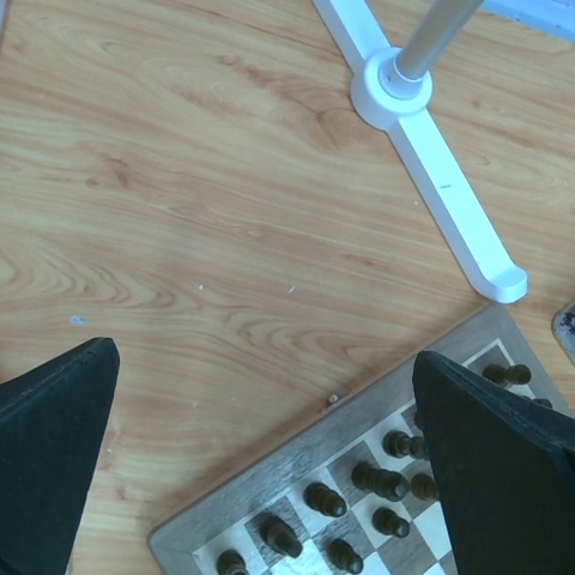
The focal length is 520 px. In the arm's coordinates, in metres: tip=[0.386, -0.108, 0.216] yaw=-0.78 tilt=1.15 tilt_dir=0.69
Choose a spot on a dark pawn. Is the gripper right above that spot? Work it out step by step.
Dark pawn: at (374, 479)
Where the gripper would land: (196, 399)
Gap right in the image ~ 0.100 m
Gap up in the image ~ -0.046 m
Image right, in the arm's axes = (cos(yaw), sin(yaw)) = (cos(-0.78), sin(-0.78)) = (0.711, -0.703)
Image up, in the arm's axes = (-sin(yaw), cos(yaw)) = (0.703, 0.711)
Move = gap right * image right + gap up * image up = 0.100 * (0.711, -0.703) + (-0.046) * (0.703, 0.711) = (0.039, -0.103) m
Goal = tip + move = (0.386, -0.108) + (0.039, -0.103) = (0.425, -0.211) m
Distance to move = sqrt(0.039**2 + (-0.103)**2) = 0.110 m
Lined up (within 0.02 m)? 0.110 >= 0.02, so no
